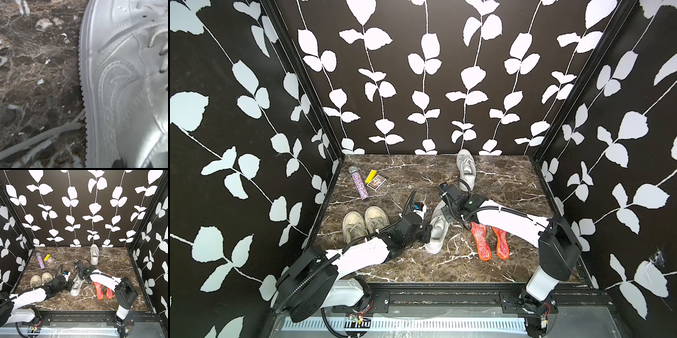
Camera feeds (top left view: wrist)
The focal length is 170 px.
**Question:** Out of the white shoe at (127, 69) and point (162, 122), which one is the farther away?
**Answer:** the white shoe at (127, 69)

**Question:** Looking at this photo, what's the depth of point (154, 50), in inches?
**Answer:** 4.0 inches

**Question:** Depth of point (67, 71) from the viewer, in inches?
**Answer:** 7.3 inches

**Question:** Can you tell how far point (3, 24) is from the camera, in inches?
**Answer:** 7.4 inches

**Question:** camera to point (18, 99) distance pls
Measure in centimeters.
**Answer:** 17.3 centimeters

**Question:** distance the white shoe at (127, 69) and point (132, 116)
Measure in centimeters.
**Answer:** 3.8 centimeters

